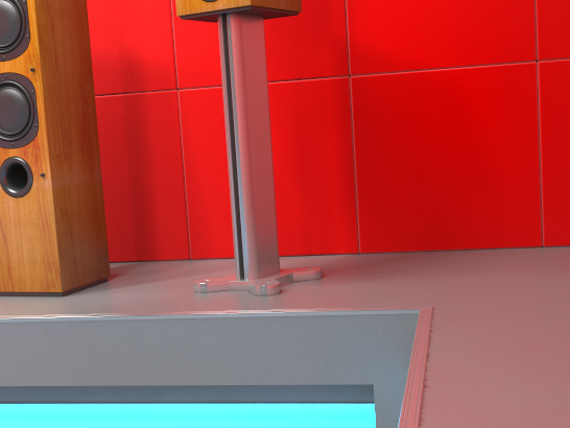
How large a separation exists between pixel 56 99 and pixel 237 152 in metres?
0.47

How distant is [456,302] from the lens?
74.2 inches

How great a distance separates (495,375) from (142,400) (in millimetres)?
1064

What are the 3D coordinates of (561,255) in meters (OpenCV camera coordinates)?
(0.71, 0.11, 2.40)

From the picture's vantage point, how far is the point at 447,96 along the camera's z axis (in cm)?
255

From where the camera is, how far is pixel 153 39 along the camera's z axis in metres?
2.68

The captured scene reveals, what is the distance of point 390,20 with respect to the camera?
8.38 feet

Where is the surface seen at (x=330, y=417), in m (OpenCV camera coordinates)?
(0.10, 0.44, 1.99)

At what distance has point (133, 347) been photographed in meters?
1.95

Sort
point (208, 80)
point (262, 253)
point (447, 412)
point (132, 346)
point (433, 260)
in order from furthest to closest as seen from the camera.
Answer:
point (208, 80)
point (433, 260)
point (262, 253)
point (132, 346)
point (447, 412)

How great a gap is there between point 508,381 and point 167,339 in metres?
0.84

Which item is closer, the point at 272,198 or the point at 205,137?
the point at 272,198

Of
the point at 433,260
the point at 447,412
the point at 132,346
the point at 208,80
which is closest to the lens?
the point at 447,412

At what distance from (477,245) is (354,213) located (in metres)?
0.35

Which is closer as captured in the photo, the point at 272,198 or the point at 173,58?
the point at 272,198

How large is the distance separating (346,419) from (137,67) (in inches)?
49.7

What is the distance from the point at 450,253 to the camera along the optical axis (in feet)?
8.37

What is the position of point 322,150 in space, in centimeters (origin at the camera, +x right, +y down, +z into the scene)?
(10, -18, 263)

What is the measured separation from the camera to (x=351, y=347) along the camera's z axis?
6.11 feet

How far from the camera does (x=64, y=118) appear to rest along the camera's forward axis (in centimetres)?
226

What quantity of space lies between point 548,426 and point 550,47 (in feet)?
5.20

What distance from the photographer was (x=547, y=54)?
249cm

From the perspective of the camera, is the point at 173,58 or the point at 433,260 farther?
the point at 173,58
